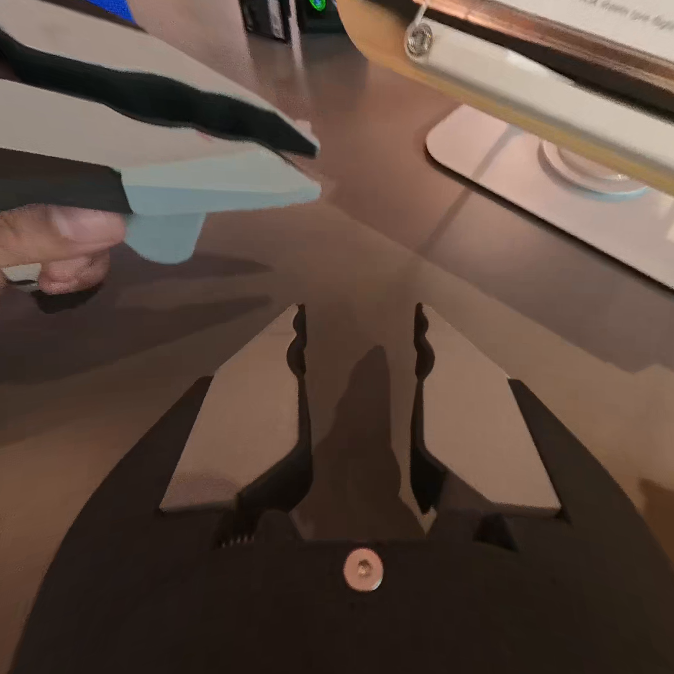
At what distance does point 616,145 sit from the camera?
0.125m

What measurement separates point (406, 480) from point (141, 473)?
0.116 meters

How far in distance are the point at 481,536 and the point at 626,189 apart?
274 mm

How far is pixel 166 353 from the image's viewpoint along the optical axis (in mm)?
188

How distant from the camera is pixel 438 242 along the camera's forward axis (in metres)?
0.217

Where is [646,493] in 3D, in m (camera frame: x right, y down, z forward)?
(0.143, 0.072, 0.145)

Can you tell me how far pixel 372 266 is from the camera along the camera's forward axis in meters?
0.210

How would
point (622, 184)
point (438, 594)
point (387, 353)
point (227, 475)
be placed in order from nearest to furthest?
point (438, 594) < point (227, 475) < point (387, 353) < point (622, 184)

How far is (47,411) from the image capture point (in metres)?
0.176

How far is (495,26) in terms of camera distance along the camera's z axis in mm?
143

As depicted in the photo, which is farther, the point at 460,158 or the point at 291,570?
the point at 460,158

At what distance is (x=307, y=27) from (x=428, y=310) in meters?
0.369

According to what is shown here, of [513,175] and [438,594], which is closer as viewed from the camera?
[438,594]

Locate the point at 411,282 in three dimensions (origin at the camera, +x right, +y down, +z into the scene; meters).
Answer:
(0.046, -0.033, 0.204)

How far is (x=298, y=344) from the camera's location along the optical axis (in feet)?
0.374

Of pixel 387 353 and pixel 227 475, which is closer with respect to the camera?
pixel 227 475

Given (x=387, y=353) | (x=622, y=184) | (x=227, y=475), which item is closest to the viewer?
(x=227, y=475)

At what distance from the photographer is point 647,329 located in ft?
0.597

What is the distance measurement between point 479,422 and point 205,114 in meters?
0.139

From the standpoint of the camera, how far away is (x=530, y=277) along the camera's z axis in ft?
0.663

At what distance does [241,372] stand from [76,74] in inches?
4.22

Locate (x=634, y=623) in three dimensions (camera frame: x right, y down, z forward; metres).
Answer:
(0.042, 0.041, 0.045)

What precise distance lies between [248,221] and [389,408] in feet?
0.508
